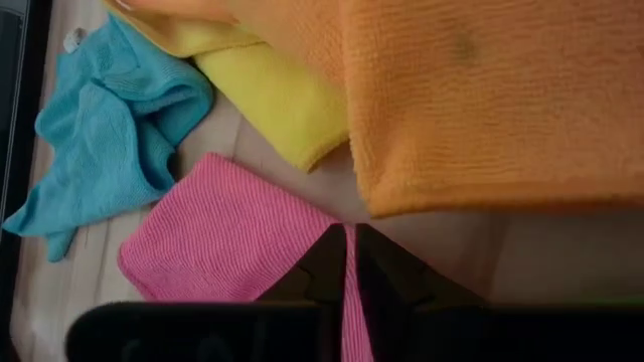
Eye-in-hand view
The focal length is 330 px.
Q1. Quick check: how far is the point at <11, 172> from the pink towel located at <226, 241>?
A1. Roughly 16.8 inches in a straight line.

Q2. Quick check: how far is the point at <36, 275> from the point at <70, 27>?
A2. Roughly 11.0 inches in a straight line.

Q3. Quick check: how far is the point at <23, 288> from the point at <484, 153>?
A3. Roughly 20.8 inches in a straight line.

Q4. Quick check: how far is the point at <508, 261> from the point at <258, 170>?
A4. Roughly 4.7 inches in a straight line.

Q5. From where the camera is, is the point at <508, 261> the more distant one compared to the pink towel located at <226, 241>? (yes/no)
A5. No

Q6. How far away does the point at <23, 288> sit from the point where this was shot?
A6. The point at <23, 288> sits about 15.4 inches away.

